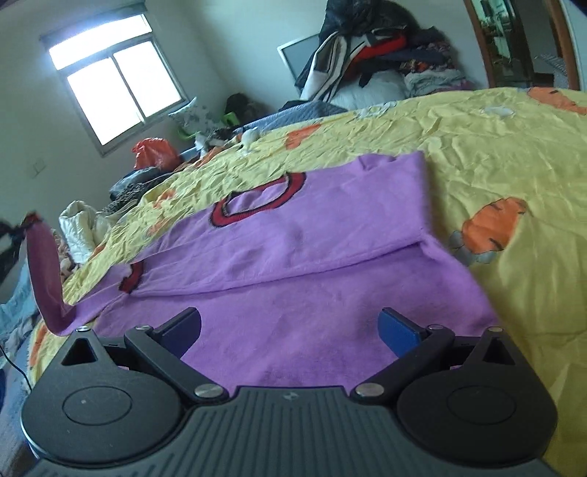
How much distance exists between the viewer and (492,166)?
0.734 ft

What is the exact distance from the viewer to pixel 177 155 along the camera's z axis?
5.098ft

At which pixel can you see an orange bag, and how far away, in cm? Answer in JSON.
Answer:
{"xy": [154, 154], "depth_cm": 151.7}

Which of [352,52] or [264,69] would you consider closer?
[352,52]

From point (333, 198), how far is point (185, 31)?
3362mm

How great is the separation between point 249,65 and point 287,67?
475 millimetres

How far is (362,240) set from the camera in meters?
0.229

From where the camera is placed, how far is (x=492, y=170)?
0.221m

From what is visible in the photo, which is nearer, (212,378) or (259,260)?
(212,378)

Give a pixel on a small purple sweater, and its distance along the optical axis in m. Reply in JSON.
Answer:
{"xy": [330, 264], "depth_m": 0.225}

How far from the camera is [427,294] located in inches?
6.34

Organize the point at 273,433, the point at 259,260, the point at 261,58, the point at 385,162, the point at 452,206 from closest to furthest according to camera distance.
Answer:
the point at 273,433 → the point at 452,206 → the point at 259,260 → the point at 385,162 → the point at 261,58

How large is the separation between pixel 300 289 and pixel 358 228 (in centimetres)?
7.9

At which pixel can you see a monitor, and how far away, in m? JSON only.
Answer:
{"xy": [297, 61], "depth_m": 2.201}

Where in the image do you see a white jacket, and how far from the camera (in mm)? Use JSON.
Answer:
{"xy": [80, 224], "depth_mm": 742}

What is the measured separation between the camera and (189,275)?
1.054 ft

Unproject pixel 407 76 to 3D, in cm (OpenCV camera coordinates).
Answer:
(79.3, -115.4, 148.5)

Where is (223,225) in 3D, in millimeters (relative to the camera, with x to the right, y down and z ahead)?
(-99, -29, 395)

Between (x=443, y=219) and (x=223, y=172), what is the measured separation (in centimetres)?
54.4

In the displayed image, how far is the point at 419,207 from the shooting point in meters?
0.219

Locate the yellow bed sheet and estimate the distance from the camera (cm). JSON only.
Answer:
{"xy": [495, 154], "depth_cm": 23.7}

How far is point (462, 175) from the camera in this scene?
0.779ft
